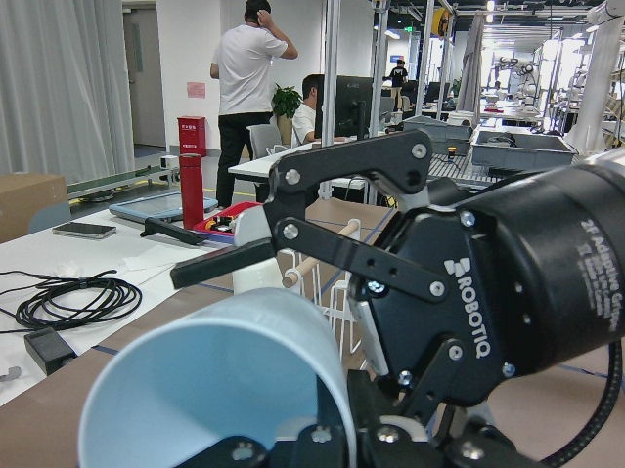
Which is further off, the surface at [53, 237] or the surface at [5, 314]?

The surface at [53, 237] is further away.

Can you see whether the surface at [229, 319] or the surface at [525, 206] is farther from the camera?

The surface at [525, 206] is more distant.

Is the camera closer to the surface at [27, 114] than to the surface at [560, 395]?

no

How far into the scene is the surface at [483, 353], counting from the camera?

About 174 mm from the camera.

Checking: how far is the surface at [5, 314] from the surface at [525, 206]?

About 992 mm.

